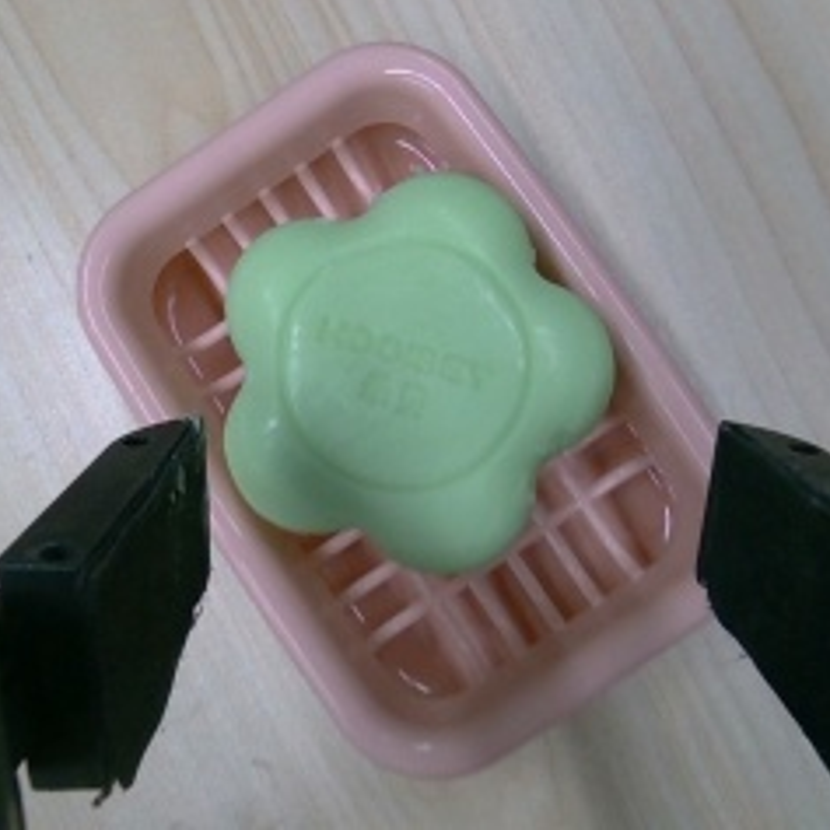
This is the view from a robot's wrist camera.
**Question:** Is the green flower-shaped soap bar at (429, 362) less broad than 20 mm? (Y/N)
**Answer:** N

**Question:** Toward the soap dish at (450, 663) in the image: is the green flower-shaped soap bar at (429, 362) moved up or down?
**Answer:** down

